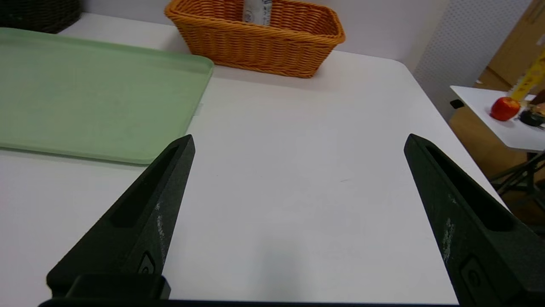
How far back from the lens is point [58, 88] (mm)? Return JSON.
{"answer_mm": 369}
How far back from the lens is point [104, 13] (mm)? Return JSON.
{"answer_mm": 604}
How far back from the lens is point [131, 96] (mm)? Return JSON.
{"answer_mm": 384}
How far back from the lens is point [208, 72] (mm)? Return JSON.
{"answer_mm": 467}
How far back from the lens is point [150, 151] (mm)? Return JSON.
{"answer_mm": 310}
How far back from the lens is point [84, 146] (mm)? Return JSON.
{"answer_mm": 299}
